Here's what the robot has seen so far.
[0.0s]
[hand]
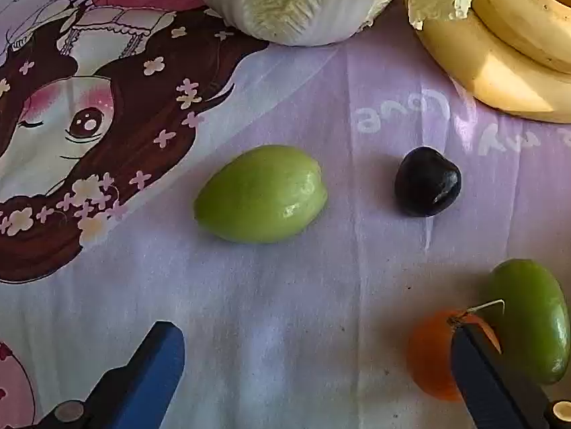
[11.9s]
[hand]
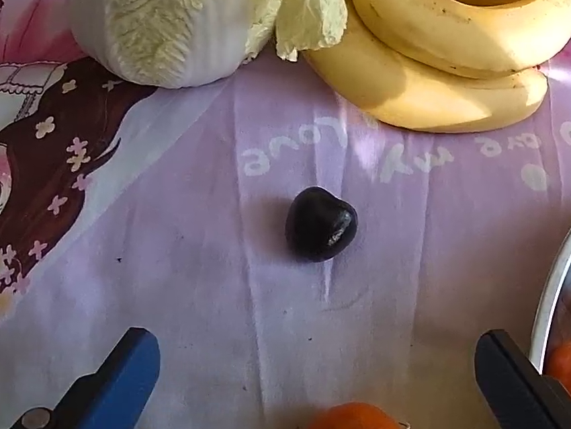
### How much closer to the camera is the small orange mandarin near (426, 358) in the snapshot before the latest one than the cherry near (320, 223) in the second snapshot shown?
0.9 inches.

